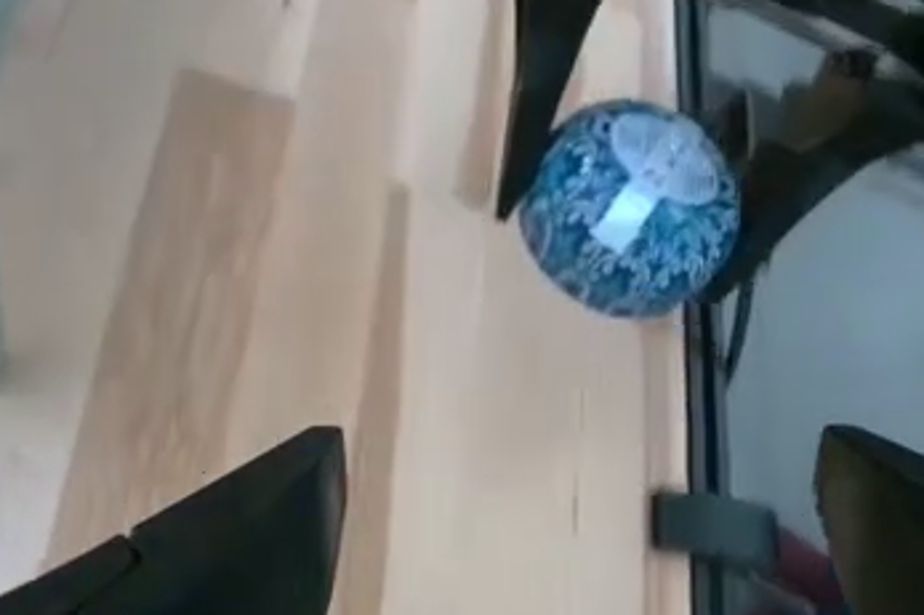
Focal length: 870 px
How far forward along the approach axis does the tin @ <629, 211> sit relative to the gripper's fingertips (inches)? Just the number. 5.3
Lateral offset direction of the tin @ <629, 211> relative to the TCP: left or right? right
